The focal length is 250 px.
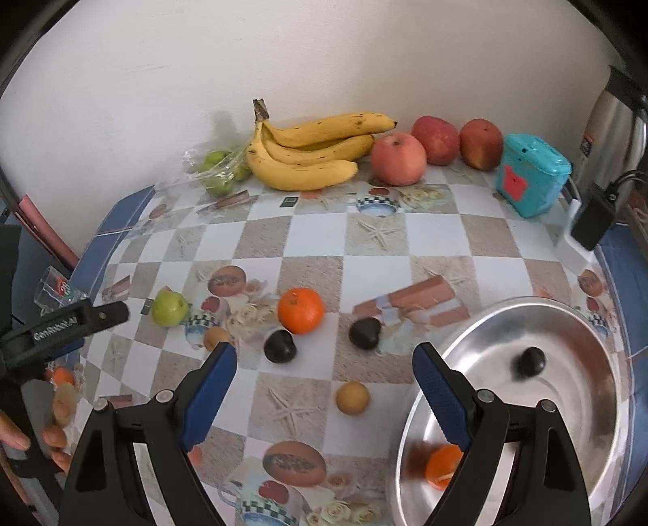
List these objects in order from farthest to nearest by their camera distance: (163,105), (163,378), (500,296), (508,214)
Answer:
(163,105), (508,214), (163,378), (500,296)

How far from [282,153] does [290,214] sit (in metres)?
0.11

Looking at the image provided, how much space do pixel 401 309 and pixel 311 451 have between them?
143 millimetres

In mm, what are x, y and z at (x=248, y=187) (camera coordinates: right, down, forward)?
(-121, -146, 369)

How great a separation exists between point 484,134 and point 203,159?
1.632ft

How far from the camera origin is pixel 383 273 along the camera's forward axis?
23.4 cm

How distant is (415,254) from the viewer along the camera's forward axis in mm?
237

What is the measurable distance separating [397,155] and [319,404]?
0.901 ft

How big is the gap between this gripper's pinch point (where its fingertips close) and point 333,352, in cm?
8.0

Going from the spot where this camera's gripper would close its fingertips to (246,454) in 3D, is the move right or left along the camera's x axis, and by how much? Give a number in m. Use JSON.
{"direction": "left", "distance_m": 0.066}

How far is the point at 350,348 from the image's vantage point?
0.20 m

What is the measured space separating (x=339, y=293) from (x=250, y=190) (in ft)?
0.77

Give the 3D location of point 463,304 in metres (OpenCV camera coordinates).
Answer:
(0.128, 0.023, 0.199)

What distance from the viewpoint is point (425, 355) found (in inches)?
3.79

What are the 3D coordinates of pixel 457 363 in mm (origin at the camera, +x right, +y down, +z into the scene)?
(104, 66, 164)

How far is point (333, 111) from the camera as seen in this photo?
0.35 metres

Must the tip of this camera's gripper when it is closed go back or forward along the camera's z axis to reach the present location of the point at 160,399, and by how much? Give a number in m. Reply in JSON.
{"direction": "back", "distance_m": 0.066}

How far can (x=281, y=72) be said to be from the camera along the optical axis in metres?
0.30

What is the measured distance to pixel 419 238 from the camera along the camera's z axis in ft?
0.81

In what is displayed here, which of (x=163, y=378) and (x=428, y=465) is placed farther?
(x=163, y=378)

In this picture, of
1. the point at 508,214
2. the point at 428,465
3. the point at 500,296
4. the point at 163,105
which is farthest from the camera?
the point at 163,105

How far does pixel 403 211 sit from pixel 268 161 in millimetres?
200

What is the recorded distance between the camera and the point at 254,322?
235 mm

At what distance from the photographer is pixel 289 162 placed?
32.8 centimetres

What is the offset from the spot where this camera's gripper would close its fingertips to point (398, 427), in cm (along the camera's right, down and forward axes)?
(4.8, 6.0, 0.5)

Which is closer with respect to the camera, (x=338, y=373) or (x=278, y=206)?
(x=338, y=373)

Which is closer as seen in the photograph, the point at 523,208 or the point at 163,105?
the point at 523,208
